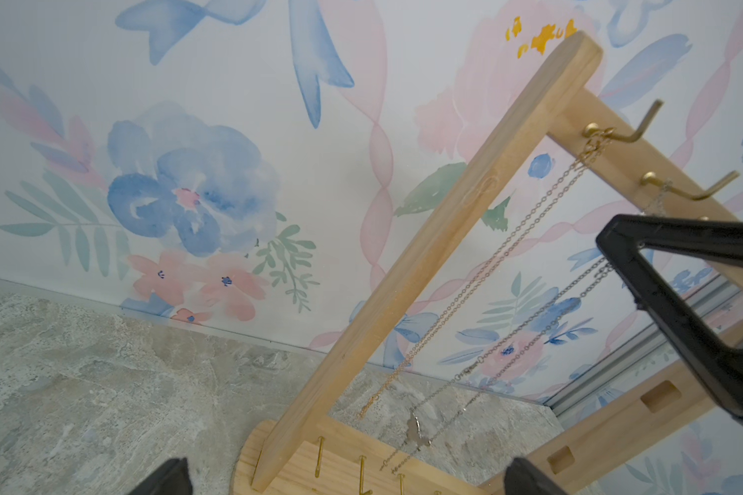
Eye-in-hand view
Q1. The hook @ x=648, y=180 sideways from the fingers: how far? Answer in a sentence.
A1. The sideways correction needed to align the end effector with the hook @ x=648, y=180 is 14.6 cm right.

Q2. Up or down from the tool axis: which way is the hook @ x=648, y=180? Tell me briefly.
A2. You'd move up.

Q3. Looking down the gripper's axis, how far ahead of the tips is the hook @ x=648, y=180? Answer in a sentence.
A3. The hook @ x=648, y=180 lies ahead of the gripper tips, along the gripper axis, by 10.3 cm.

